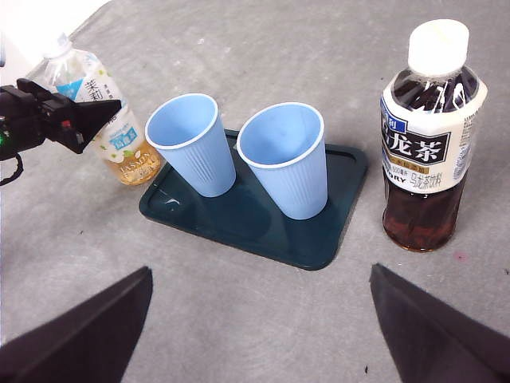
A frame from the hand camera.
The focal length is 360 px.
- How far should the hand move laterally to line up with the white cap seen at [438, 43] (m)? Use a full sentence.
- In the left-right direction, the white cap seen at [438, 43] is displaced from the claw by 0.098m to the right.
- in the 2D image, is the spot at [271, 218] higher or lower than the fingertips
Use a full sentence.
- The spot at [271, 218] is higher in the 2D image.
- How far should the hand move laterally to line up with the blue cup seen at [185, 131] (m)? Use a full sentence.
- In the left-right direction, the blue cup seen at [185, 131] is displaced from the claw by 0.090m to the left.
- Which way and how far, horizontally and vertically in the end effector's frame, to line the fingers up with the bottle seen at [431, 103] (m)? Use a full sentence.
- In the gripper's own frame, pointing the fingers straight at the bottle seen at [431, 103] calls for a shift of 0.100m to the right and 0.043m up.
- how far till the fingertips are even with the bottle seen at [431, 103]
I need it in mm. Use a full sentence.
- The forward distance from the fingertips along the tool axis to the bottle seen at [431, 103] is 113mm.
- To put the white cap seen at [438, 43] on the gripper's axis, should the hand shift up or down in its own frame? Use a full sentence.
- To aim directly at the white cap seen at [438, 43], the end effector must shift, in its own frame, up.
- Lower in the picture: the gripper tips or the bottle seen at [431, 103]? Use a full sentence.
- In the picture, the gripper tips appear lower than the bottle seen at [431, 103].
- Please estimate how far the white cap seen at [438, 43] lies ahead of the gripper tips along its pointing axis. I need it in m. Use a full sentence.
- Counting only the direction the gripper points, the white cap seen at [438, 43] is ahead of the jaw tips by 0.112m.
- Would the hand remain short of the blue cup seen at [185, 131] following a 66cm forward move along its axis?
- no
